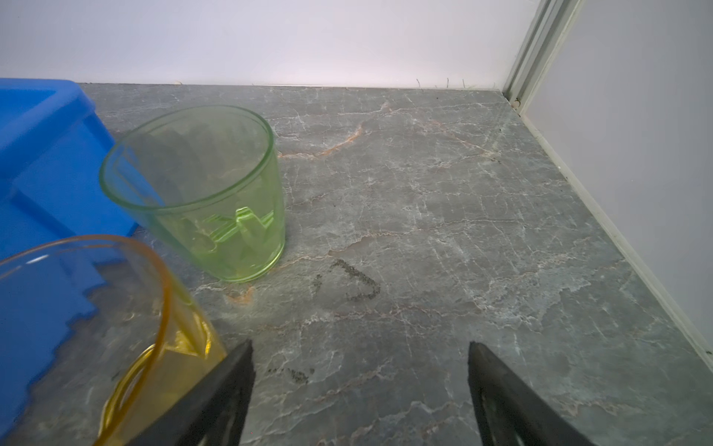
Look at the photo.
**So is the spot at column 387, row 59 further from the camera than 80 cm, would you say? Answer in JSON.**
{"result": false}

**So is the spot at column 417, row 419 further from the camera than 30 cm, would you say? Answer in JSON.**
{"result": false}

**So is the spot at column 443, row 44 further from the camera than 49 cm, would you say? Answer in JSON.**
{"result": false}

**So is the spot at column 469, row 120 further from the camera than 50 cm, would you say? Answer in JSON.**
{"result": false}

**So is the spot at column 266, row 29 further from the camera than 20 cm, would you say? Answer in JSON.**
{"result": true}

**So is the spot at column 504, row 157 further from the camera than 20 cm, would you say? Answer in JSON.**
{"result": true}

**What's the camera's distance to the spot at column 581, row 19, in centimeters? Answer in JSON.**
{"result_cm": 31.2}

